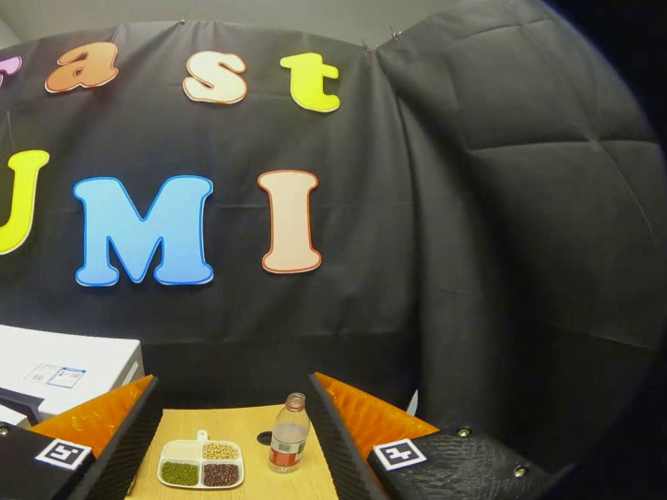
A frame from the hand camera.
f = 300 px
Prompt: Depth to pixel [380, 260], please.
Response: Estimated at 0.75 metres.

Prompt: Depth to pixel [403, 386], please.
Response: Estimated at 0.81 metres.

Prompt: Depth to pixel [426, 242], please.
Response: Estimated at 0.68 metres.

Prompt: Depth to pixel [262, 450], please.
Response: Estimated at 0.42 metres.

Prompt: Depth to pixel [89, 303], please.
Response: Estimated at 0.46 metres.

Prompt: Depth to pixel [317, 189], please.
Response: Estimated at 0.71 metres.

